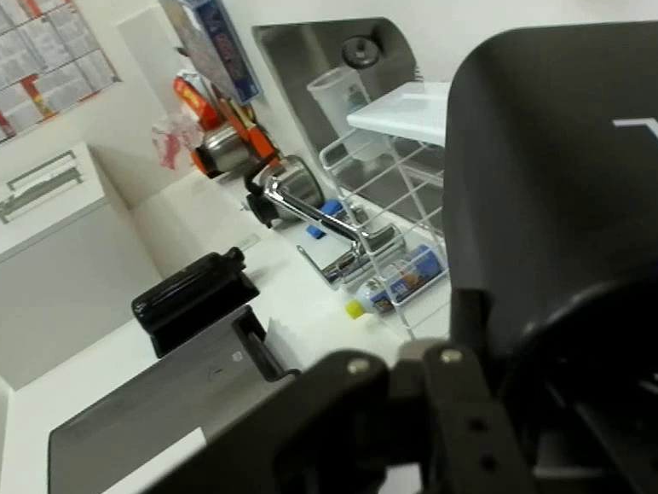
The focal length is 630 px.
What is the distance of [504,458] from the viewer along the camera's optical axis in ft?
0.29

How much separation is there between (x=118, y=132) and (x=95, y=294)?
2.795 ft

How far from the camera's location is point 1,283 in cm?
148.8

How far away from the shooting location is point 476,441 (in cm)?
9.4

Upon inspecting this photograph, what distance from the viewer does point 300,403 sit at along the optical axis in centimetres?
11.3

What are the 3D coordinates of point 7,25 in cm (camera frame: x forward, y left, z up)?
(201.6, 99.5, 68.7)

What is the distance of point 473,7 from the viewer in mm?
626

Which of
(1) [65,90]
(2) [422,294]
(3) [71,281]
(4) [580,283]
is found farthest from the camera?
(1) [65,90]

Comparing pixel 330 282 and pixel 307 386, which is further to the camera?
pixel 330 282

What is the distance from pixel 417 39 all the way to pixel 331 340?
2.054ft

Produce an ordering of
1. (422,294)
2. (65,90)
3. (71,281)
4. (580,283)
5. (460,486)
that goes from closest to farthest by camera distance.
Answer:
(460,486) < (580,283) < (422,294) < (71,281) < (65,90)

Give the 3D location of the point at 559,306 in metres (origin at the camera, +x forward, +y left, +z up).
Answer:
(0.115, -0.043, -0.011)

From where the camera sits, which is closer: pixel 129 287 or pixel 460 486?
pixel 460 486

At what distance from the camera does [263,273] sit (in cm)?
154.0

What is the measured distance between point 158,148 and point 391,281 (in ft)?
4.69

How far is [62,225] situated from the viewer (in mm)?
1508

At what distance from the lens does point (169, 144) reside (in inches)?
91.74

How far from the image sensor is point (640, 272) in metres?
0.11

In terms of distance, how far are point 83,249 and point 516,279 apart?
5.076 ft

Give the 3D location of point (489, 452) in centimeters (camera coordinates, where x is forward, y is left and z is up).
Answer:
(9.2, -2.4, -3.1)

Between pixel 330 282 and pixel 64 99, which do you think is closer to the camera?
pixel 330 282

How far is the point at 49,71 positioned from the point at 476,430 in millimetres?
2285

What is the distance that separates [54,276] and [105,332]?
0.636 feet
